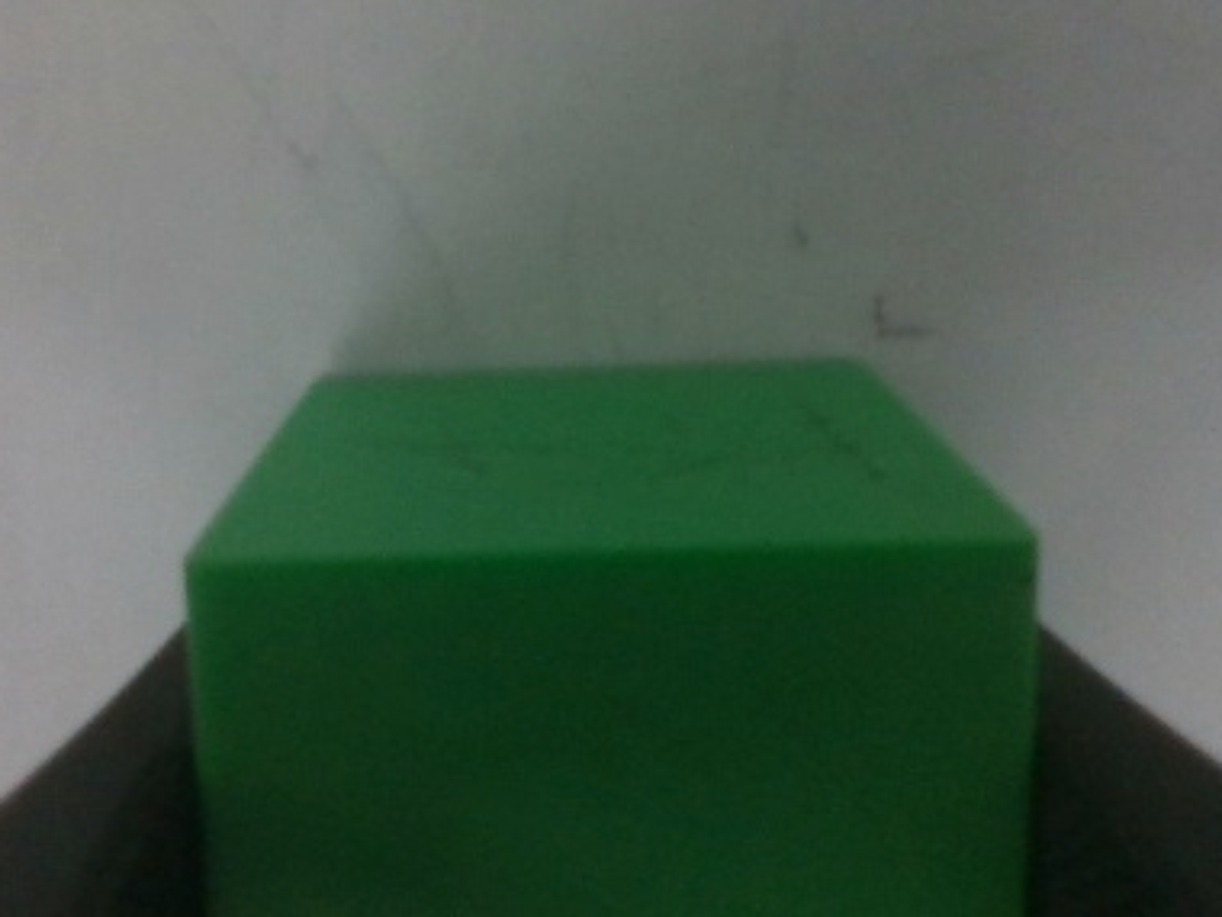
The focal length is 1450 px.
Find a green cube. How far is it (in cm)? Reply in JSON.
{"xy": [609, 609], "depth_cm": 9.1}
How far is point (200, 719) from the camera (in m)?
0.092
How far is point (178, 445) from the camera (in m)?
0.135
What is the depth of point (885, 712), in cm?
9.2
